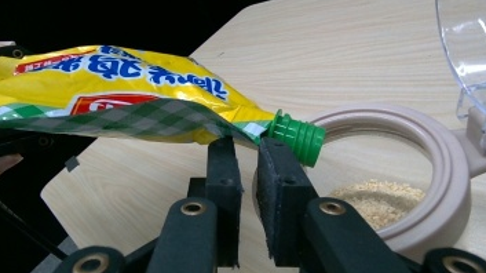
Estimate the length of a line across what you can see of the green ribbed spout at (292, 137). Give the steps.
Actual size: about 2.0 cm
Endpoints: (267, 127), (320, 149)
Size in the image = sqrt((320 - 267)^2 + (149 - 127)^2) = 57 px
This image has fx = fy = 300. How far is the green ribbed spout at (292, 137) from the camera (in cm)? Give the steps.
Distance from the camera = focal length * actual size / size in the image = 300 * 2.0 / 57 = 10.5 cm
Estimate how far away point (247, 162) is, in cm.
29.7
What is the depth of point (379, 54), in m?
0.324
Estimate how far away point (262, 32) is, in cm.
53.0
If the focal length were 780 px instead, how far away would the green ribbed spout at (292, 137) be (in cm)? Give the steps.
Distance from the camera = focal length * actual size / size in the image = 780 * 2.0 / 57 = 27.4 cm
